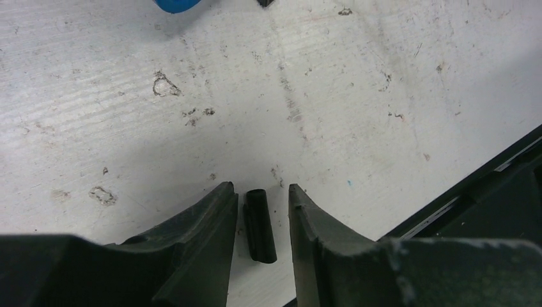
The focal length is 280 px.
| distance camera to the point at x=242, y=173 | 0.16 metres |
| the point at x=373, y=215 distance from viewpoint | 0.20 metres |
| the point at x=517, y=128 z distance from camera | 0.27 metres |
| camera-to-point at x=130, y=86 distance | 0.13 metres |
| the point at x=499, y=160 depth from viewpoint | 0.26 metres |
